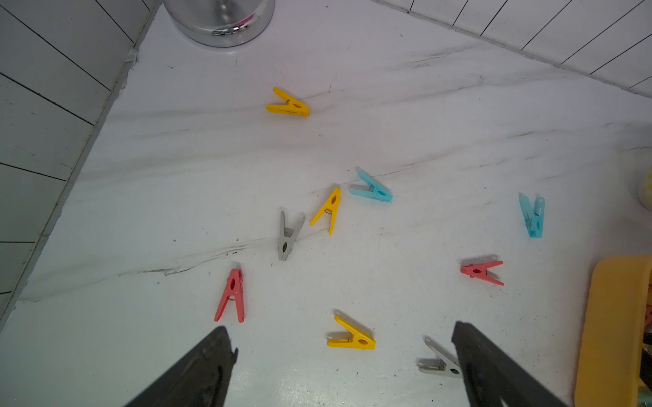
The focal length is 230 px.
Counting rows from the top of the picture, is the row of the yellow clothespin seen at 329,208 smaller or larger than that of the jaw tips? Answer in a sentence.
The row number is smaller for the yellow clothespin seen at 329,208.

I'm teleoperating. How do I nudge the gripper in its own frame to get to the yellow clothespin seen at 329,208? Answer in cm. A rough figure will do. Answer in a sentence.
Measured from the fingertips in the tool frame, the yellow clothespin seen at 329,208 lies 1 cm left, 5 cm down and 19 cm forward.

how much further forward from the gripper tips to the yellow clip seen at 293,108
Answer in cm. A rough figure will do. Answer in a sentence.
Along the gripper's pointing direction, the yellow clip seen at 293,108 lies ahead of the fingertips by 27 cm.

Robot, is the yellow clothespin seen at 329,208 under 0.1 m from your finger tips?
nope

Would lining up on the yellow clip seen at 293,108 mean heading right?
nope

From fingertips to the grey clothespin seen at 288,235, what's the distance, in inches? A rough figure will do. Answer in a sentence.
Right now, the grey clothespin seen at 288,235 is 8 in from the gripper tips.

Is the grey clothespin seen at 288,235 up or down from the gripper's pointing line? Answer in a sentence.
For pointing at the grey clothespin seen at 288,235, the required vertical shift in the gripper's frame is down.

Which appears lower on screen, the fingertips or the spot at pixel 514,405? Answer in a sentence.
In the photo, the spot at pixel 514,405 appears lower than the fingertips.

